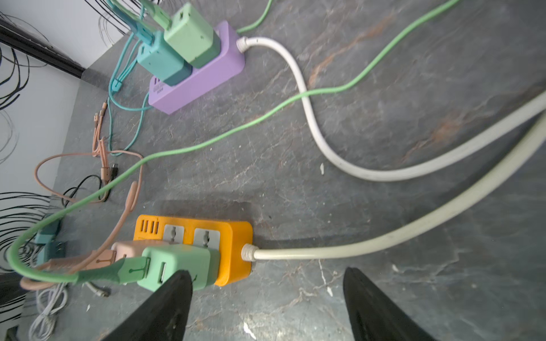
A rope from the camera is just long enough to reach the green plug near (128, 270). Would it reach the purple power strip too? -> No
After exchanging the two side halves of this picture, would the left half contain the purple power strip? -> No
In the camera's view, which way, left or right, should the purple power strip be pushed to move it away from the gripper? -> Left
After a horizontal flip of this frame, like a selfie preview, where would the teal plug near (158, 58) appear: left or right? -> Right
